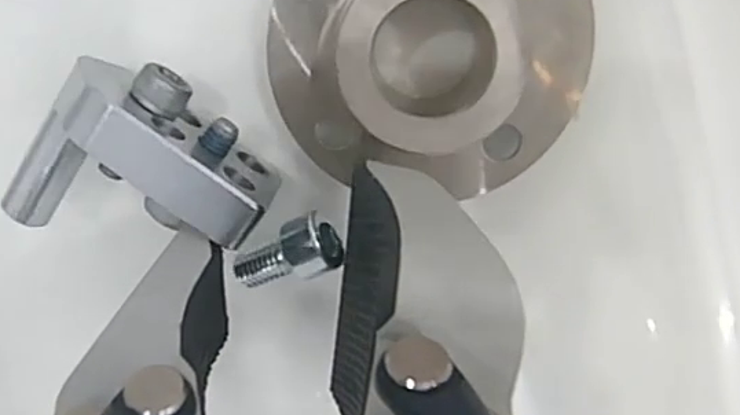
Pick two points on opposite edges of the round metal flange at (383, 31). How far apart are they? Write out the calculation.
True size ~ 6.0 cm
Endpoints: (270, 24), (591, 44)
Apparent size = sqrt((591 - 270)**2 + (44 - 24)**2) = 322 px
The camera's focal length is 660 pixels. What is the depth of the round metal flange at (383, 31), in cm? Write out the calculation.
Depth = focal length * true size / apparent size = 660 * 6.0 / 322 = 12.3 cm
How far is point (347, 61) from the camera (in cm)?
11.8
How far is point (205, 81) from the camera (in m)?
0.14
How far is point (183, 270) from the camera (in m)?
0.11
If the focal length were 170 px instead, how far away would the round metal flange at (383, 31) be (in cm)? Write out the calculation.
Depth = focal length * true size / apparent size = 170 * 6.0 / 322 = 3.2 cm
